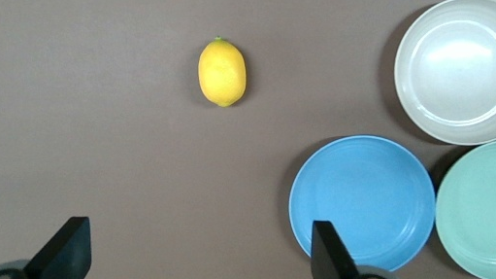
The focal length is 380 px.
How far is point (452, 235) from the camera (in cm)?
51.4
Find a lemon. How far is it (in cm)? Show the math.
Pixel: (222, 71)
Edge pixels: (222, 39), (222, 107)
Size in the image = 107 - 39 = 68 px
Physical size ≈ 9.0 cm
Depth = focal length × physical size / size in the image = 380 × 9.0 / 68 = 50.3 cm
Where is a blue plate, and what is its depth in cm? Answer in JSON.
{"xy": [361, 199], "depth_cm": 52.5}
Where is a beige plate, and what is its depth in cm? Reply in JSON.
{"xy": [465, 69], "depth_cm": 51.1}
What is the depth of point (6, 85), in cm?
54.9
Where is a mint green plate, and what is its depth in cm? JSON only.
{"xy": [485, 210], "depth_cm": 51.6}
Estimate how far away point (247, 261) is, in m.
0.544
